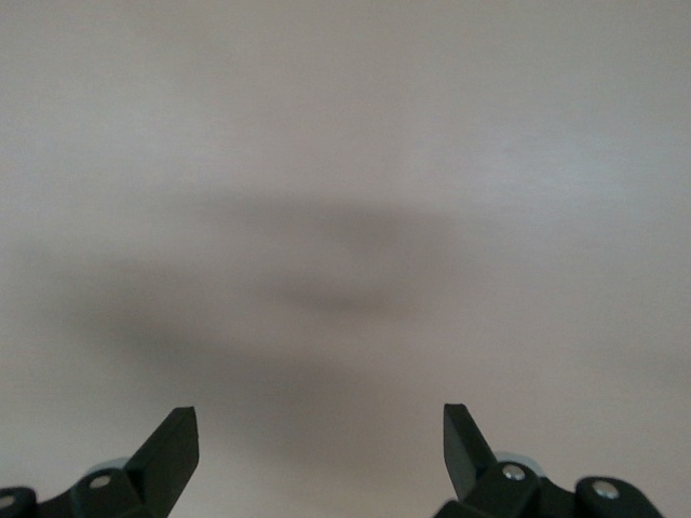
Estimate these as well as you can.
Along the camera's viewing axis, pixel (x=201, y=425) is 20.1 inches out.
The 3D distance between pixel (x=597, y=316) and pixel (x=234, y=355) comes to 15.1 inches.
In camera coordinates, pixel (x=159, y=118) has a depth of 18.4 inches.
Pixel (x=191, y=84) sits 17.8 inches from the camera.
